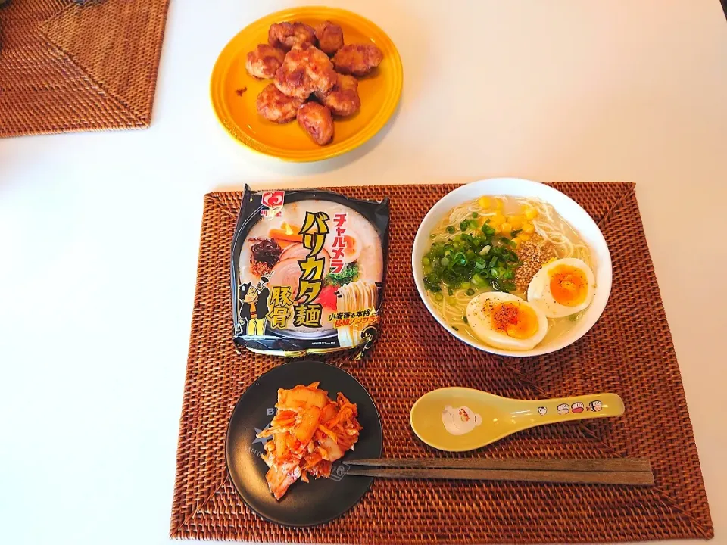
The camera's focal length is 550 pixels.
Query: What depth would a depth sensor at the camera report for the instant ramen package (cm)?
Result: 45.7 centimetres
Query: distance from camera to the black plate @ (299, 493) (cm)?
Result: 40.2 centimetres
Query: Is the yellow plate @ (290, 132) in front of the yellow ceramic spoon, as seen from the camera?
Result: no
